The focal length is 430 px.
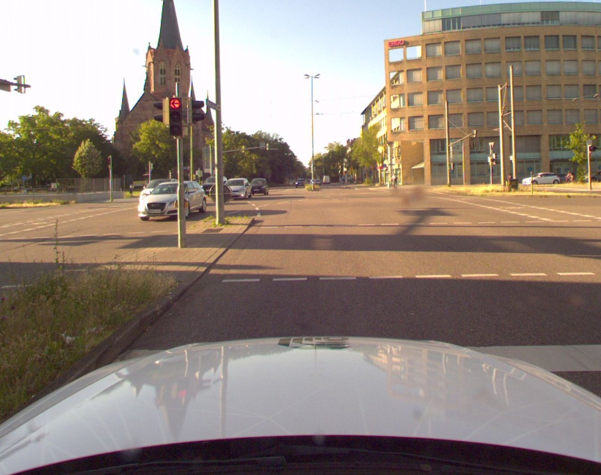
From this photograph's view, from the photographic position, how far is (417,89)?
2418 inches

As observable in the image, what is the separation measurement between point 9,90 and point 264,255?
1894 centimetres

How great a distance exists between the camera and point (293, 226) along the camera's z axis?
12.6 meters

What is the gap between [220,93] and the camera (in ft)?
41.9

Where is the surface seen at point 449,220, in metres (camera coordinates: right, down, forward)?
(4.51, -0.53, 13.02)

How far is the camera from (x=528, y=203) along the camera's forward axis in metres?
18.6

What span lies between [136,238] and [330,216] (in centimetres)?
662

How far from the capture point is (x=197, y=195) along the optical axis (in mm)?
17967

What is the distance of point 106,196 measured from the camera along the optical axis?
1418 inches

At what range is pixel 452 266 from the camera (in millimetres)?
6902

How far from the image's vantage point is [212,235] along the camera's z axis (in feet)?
36.8

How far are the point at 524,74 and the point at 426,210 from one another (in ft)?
177

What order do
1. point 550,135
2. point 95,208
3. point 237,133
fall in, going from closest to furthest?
point 95,208, point 550,135, point 237,133

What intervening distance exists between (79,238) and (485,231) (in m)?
10.7

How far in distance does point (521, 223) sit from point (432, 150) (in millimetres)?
55560

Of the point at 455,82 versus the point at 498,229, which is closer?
the point at 498,229

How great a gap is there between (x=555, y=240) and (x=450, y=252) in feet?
9.46

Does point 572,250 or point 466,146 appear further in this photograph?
point 466,146

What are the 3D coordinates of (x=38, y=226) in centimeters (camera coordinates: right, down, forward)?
(-978, -46, 1646)

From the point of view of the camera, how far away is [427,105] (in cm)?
6128

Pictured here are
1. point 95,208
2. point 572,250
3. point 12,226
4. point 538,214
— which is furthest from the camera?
point 95,208

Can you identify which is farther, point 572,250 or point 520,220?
point 520,220

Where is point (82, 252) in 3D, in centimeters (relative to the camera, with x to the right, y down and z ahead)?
(-473, 28, 964)
